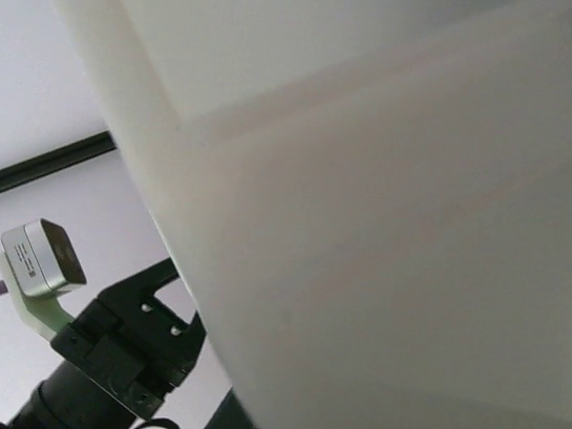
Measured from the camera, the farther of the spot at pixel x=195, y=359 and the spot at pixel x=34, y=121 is the spot at pixel x=34, y=121.
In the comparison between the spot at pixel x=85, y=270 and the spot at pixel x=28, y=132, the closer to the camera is the spot at pixel x=28, y=132.
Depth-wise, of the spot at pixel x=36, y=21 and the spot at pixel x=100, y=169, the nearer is the spot at pixel x=36, y=21.
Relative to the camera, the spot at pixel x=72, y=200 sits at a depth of 0.73 metres.
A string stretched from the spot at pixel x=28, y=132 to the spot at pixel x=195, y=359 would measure 0.55 metres.
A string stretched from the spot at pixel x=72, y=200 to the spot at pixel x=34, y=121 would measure 0.18 metres.
